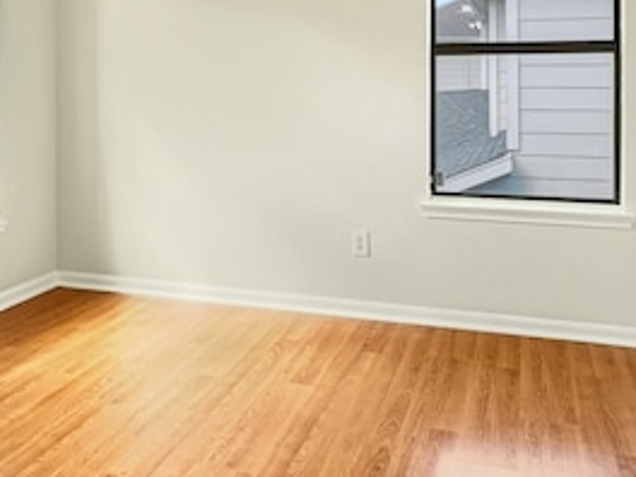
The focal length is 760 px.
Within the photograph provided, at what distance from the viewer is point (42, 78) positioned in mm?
4436

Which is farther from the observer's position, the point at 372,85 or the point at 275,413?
the point at 372,85

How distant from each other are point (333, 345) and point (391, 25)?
164 centimetres

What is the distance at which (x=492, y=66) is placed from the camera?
3.82m

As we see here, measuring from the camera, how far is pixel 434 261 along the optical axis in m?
3.94

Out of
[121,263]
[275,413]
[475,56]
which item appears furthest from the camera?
[121,263]

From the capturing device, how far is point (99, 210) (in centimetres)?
456

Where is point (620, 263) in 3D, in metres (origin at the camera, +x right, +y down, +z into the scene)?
(1.45, 0.12, 3.63)

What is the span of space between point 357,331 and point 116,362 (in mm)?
1196

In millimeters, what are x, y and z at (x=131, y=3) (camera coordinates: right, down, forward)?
(-1081, -1366, 4322)

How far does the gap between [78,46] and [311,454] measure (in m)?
3.01

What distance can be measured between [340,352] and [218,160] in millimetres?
1371

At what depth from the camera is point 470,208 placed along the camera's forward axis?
12.5 feet

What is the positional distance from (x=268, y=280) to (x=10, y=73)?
6.06 feet

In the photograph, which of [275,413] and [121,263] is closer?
[275,413]

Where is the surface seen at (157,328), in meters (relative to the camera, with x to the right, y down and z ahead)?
(-0.82, 0.45, 3.89)

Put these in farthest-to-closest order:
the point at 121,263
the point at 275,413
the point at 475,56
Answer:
1. the point at 121,263
2. the point at 475,56
3. the point at 275,413

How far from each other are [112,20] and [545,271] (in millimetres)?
2810

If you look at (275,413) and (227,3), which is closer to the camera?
(275,413)

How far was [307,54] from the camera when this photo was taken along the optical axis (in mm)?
4002

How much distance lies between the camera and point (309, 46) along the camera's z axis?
13.1ft

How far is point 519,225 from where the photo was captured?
377cm

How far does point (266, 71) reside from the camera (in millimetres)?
4089
